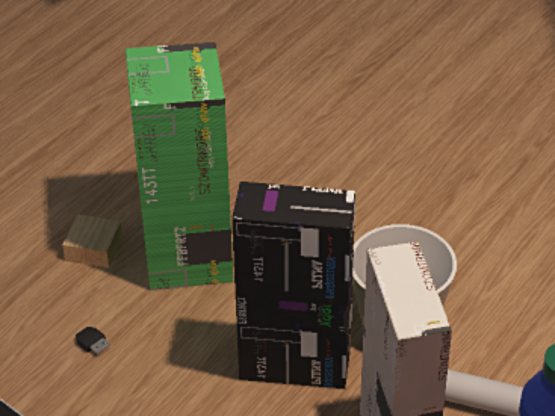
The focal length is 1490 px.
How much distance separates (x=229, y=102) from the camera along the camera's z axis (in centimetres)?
145.3

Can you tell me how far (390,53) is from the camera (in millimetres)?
1508

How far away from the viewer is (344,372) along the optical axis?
117.4cm

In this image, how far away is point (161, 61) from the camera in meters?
1.172

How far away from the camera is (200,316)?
49.13 inches

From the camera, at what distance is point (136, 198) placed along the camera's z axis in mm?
1354

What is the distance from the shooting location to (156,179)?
1186 millimetres

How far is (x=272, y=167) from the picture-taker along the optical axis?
1.384 m
